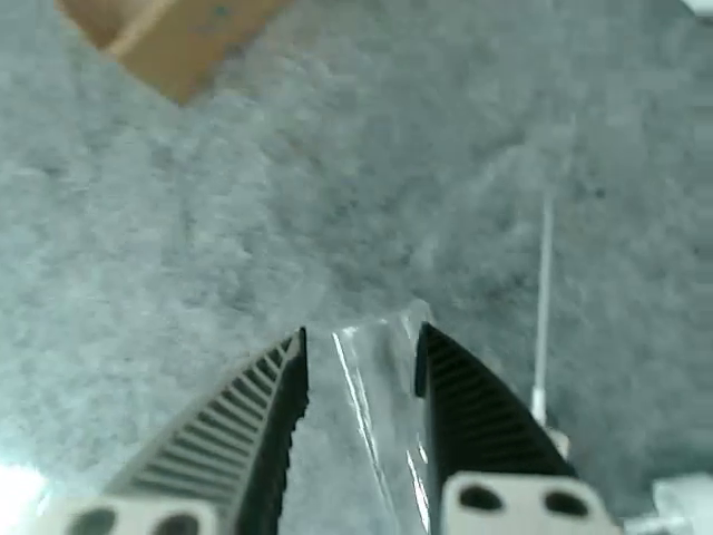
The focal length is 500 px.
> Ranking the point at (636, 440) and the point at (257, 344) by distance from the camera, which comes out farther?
The point at (257, 344)
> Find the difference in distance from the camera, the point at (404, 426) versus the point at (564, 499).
0.133m
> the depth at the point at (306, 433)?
0.218m
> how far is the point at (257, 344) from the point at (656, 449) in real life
0.164m
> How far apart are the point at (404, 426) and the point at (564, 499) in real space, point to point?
0.137m
